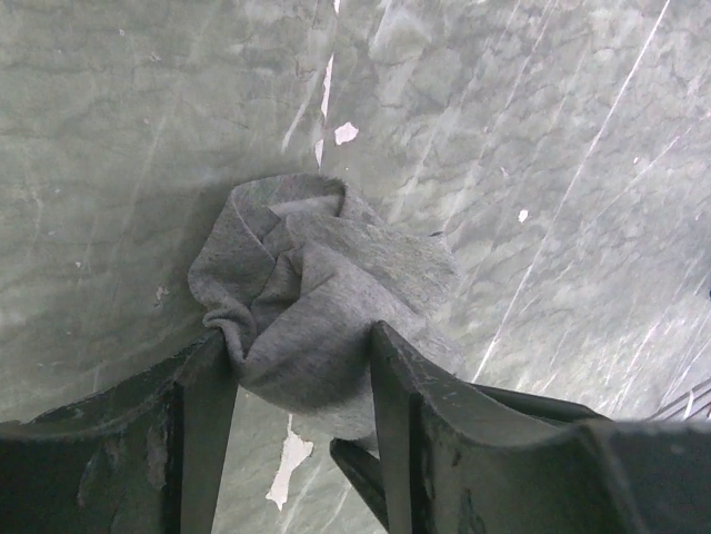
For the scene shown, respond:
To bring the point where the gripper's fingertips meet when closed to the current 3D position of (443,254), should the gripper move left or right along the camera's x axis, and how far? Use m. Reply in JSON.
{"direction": "right", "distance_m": 0.050}

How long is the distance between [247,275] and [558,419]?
4.51 inches

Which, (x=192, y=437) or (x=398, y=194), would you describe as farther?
(x=398, y=194)

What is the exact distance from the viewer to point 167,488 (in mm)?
79

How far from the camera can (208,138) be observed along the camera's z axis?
0.407ft

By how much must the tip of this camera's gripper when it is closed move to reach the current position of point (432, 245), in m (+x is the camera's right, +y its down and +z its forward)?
(0.045, -0.026, 0.031)

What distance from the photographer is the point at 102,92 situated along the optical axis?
10.5 centimetres

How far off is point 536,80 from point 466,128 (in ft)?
0.138

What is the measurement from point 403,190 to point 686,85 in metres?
0.211

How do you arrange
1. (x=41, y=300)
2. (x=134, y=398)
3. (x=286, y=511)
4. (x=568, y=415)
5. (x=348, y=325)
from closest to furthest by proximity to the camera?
(x=134, y=398)
(x=41, y=300)
(x=348, y=325)
(x=568, y=415)
(x=286, y=511)

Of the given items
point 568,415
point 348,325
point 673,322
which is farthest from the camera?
point 673,322

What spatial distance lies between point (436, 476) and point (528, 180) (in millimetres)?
181

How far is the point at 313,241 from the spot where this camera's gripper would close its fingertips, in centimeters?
2.6

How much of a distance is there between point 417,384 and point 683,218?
0.344 metres

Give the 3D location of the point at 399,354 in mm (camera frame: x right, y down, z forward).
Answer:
(10, 20, 110)

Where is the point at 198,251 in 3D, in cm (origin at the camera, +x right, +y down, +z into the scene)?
(-4.5, -0.4, 13.3)

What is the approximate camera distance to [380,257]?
163 millimetres

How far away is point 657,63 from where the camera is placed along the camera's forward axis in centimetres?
25.2

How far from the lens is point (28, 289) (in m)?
0.109

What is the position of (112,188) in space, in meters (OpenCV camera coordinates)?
(-0.060, -0.019, 0.114)

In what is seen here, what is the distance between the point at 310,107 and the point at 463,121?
0.221 feet

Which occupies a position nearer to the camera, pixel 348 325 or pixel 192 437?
pixel 192 437

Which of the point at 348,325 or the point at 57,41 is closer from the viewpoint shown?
the point at 57,41

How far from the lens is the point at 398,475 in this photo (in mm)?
95

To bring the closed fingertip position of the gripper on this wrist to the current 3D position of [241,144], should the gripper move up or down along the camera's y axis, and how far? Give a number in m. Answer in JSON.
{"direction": "up", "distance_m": 0.052}

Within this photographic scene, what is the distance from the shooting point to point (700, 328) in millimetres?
487

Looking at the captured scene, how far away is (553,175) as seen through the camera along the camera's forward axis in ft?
0.756
